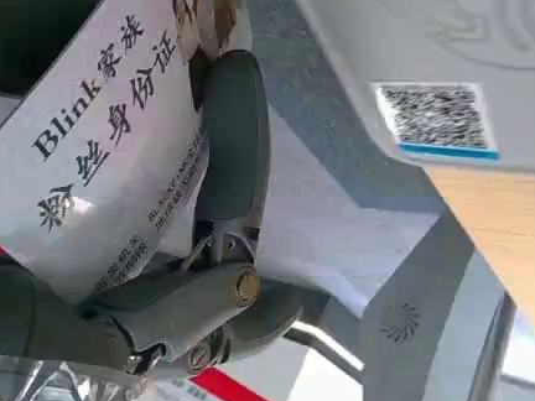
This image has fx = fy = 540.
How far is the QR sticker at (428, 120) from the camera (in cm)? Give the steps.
Real size ~ 2.2 cm
Edge pixels: (383, 119), (487, 122)
Size in pixels = sqrt((487 - 383)**2 + (122 - 119)**2) = 104 px
Depth = focal length * real size / size in pixels = 540 * 2.2 / 104 = 11.4 cm
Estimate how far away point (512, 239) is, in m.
0.202
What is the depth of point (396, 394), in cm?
110.6
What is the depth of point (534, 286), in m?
0.223
